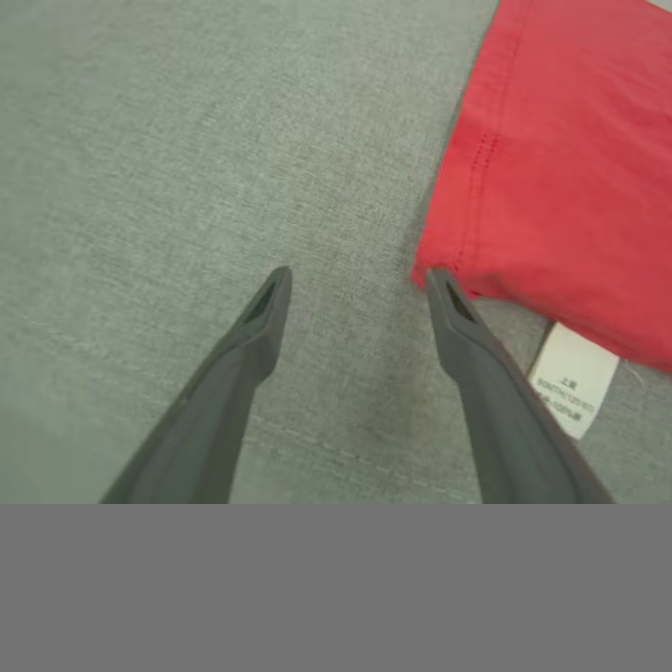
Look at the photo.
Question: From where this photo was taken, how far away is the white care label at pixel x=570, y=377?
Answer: 108 millimetres.

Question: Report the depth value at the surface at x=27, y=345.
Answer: 110 millimetres.

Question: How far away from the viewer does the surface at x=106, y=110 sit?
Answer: 132 millimetres.

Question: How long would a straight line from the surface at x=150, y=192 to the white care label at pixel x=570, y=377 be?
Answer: 155 millimetres.

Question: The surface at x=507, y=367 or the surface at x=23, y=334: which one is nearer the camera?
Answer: The surface at x=507, y=367.

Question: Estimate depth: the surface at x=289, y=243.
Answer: 117 millimetres.

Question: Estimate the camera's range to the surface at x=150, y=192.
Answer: 121 millimetres.

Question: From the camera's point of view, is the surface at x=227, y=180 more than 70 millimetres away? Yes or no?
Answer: Yes.

